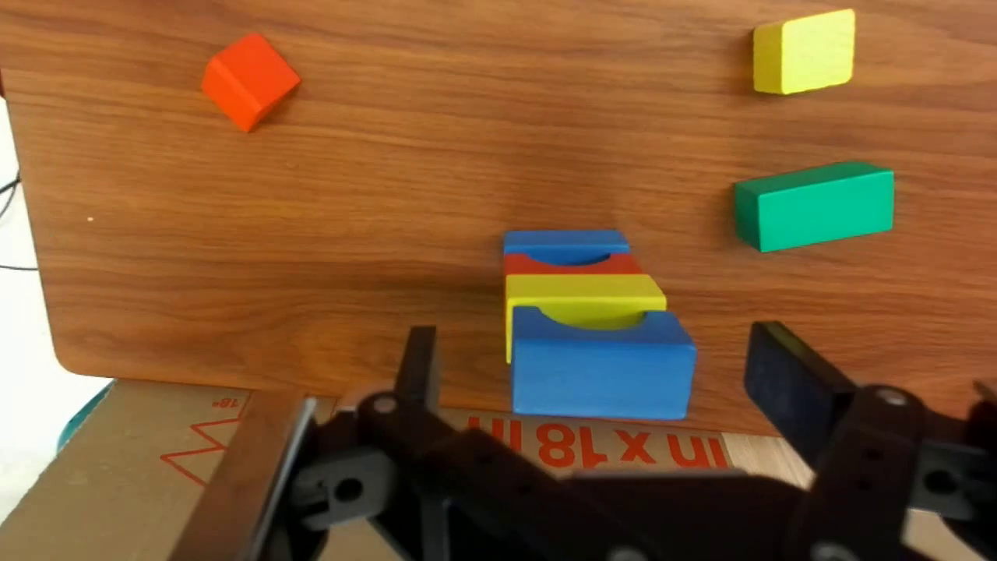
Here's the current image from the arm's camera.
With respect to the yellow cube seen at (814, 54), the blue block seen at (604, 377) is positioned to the left in the frame.
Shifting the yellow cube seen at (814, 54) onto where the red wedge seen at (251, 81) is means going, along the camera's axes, 24.2cm left, 0.3cm down and 2.1cm forward.
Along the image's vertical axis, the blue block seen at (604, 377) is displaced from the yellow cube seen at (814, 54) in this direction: down.
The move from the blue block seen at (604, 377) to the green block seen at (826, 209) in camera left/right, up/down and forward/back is 11.4cm right, 6.5cm up and 7.0cm forward.
